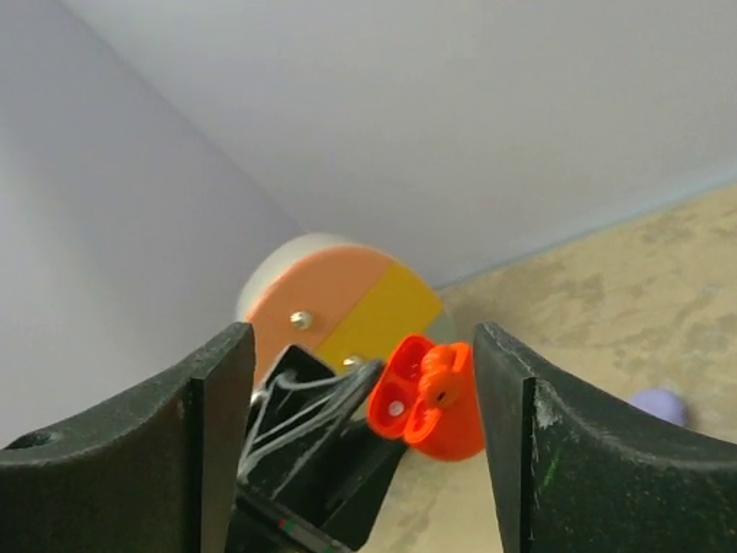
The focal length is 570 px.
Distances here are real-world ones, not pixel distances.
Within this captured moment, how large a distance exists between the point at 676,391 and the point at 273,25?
0.60 m

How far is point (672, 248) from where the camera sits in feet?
1.85

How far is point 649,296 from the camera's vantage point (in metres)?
0.54

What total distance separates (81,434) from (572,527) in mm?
68

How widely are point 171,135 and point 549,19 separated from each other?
0.59m

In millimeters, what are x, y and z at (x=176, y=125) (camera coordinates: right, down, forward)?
(-305, -239, 899)

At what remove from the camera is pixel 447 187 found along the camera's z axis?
0.78 metres

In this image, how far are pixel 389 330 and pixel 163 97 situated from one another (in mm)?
564

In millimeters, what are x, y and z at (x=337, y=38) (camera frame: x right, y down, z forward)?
(-37, -283, 674)

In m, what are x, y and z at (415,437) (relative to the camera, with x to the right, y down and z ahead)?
(0.018, 0.061, 0.218)

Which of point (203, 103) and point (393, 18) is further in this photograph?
point (203, 103)

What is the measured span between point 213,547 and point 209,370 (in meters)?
0.04

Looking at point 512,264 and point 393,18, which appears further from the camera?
point 512,264

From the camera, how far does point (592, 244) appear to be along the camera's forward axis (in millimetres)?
673

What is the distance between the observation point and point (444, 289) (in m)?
0.89

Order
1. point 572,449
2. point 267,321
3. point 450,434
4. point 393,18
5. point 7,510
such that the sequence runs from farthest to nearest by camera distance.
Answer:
point 393,18 > point 267,321 > point 450,434 > point 572,449 > point 7,510

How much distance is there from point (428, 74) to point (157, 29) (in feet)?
1.34

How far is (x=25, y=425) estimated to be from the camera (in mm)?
683

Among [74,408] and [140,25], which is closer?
[74,408]

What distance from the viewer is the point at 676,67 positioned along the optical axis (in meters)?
0.53

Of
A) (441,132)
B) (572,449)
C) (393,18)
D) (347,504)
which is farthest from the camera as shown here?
(441,132)

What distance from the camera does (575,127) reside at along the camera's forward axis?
62.6 centimetres

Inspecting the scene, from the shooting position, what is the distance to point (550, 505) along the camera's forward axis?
8.8 centimetres
